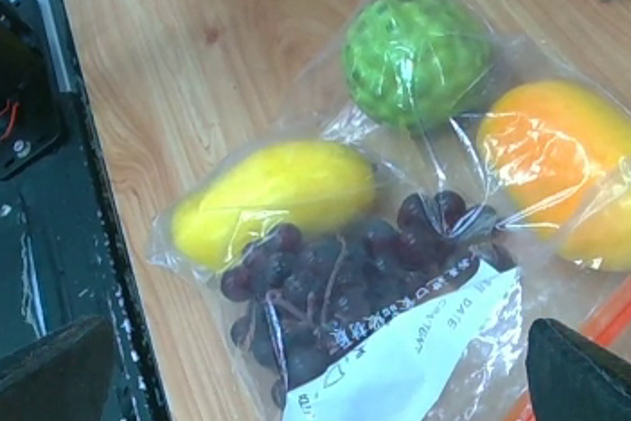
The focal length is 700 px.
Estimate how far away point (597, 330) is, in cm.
24.0
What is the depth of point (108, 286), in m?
0.470
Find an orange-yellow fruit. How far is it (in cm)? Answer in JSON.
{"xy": [570, 155], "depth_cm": 30.1}
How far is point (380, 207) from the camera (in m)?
0.372
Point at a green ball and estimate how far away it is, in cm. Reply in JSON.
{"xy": [417, 51], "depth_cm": 34.8}
